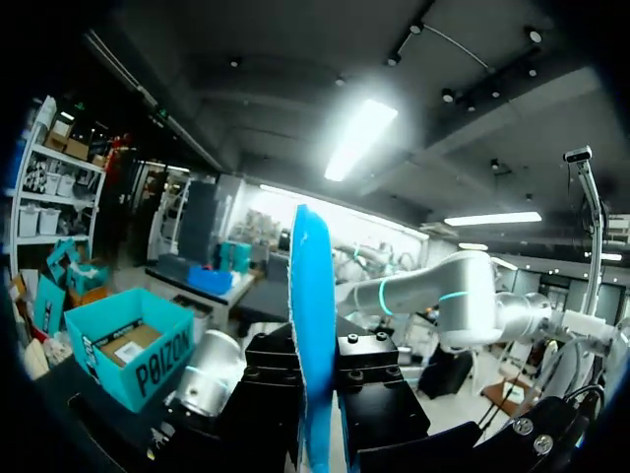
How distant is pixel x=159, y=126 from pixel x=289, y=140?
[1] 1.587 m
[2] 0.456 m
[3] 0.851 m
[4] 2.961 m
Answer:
[4] 2.961 m
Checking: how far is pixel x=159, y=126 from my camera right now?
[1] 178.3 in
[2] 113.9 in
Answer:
[2] 113.9 in
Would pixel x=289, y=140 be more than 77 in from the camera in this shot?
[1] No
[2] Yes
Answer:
[2] Yes
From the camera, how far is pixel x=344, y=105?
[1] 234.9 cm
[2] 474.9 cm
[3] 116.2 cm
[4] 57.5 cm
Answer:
[1] 234.9 cm
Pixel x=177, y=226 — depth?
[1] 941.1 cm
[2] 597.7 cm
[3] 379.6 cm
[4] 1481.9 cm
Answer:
[3] 379.6 cm
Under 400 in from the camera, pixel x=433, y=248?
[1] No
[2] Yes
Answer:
[2] Yes
